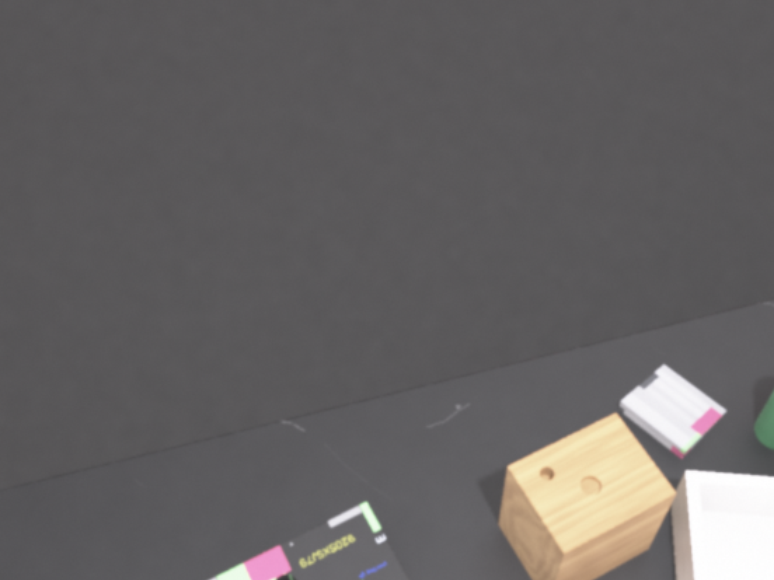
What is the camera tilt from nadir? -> 39°.
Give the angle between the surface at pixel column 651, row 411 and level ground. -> 11°.
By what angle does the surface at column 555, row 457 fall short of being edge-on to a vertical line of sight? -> 90°.
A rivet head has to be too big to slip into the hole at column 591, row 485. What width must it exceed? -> 1 centimetre.
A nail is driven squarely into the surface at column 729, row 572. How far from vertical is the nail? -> 0°.
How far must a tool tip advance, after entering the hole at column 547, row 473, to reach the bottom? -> 1 centimetre.
